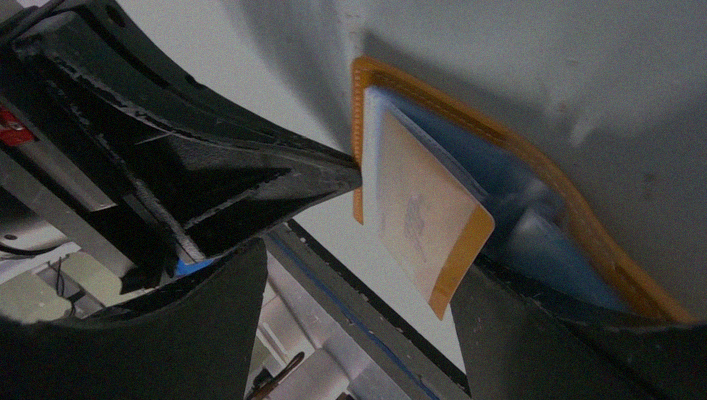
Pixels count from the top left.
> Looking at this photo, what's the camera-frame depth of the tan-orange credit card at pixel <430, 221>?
About 5.0 in
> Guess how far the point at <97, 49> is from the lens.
About 4.2 in
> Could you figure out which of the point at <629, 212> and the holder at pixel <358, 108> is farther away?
The holder at pixel <358, 108>
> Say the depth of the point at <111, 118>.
About 4.5 in
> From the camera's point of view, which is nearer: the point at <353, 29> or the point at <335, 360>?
The point at <353, 29>
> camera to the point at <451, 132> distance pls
About 4.4 in
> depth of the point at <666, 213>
About 3.2 in
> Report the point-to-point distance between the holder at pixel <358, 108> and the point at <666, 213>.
About 3.9 in
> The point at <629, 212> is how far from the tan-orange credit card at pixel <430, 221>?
About 2.3 in
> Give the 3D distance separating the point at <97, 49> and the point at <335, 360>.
About 21.6 in
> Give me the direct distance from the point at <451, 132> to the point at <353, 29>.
About 2.0 in
